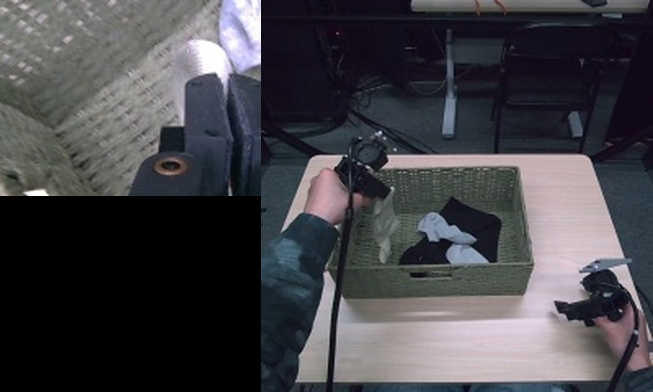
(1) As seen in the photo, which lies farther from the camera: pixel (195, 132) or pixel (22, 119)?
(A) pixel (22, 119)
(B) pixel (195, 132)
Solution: A
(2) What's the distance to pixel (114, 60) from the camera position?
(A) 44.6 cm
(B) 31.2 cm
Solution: B
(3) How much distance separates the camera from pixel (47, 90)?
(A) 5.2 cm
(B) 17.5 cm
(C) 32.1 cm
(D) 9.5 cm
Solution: C
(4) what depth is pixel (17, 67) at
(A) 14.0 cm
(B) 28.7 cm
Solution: B
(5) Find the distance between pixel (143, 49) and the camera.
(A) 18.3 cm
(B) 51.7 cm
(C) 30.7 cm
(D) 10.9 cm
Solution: C
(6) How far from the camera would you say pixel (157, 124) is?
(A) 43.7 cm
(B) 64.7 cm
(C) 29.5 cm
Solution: C
